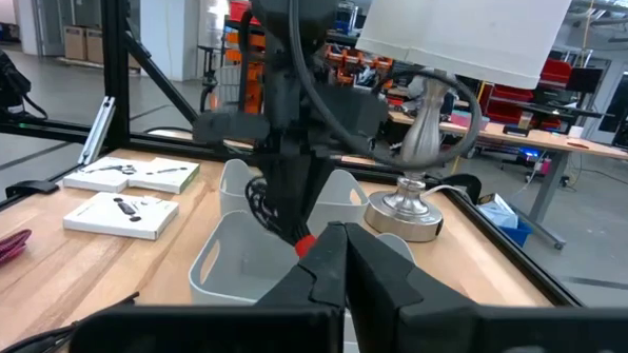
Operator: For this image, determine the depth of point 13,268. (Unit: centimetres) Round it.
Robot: 35
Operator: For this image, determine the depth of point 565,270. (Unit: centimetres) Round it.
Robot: 230
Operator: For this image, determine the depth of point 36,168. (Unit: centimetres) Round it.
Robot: 240
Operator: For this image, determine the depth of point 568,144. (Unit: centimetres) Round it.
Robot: 246
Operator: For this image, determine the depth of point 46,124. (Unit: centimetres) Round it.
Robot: 72
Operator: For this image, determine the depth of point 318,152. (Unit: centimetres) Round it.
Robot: 31
